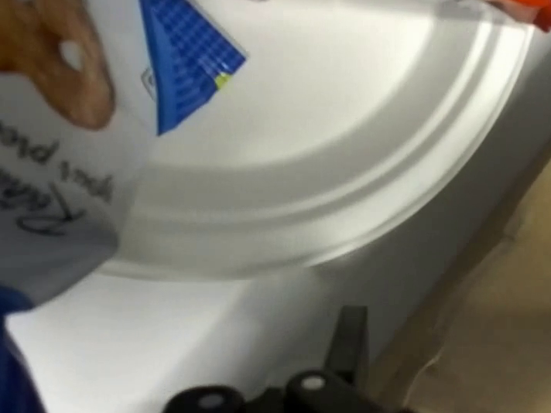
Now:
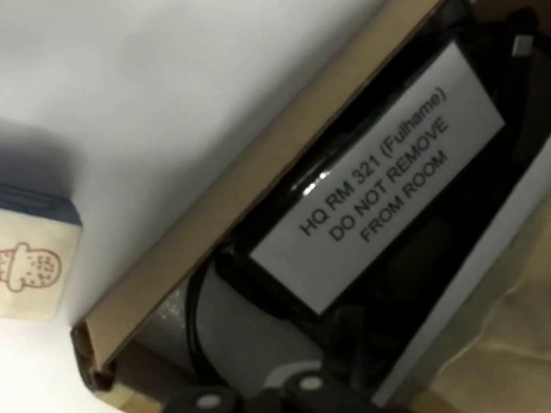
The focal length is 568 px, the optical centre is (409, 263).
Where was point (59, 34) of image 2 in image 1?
[237, 322]
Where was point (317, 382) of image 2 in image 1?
on the gripper
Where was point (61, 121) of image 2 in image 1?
hidden
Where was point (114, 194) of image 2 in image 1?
out of view
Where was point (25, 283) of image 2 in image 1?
out of view
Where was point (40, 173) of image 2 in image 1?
out of view
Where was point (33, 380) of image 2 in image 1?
out of view
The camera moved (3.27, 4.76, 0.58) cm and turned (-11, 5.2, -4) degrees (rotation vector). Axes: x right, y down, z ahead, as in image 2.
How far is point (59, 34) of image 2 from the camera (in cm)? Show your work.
Same point in image 1: (237, 322)
Lens distortion: small
Without the rotation = (237, 322) rotated by (11, -5.2, 4) degrees = (179, 198)
Parallax in y = 198 - 34 = 164 px
Pixels from centre = 198 - 263 = -65 px
Depth = (focal length * move down - pixels from centre * move ahead) / parallax = (568 * 4.76 - (-65) * 0.58) / 164 = (2703.68 - (-37.7)) / 164 = 2741.38 / 164 = 16.7 cm
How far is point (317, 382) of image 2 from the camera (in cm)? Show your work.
Same point in image 1: it moves with the camera, so can't triangulate
Estimated depth: about 11.5 cm
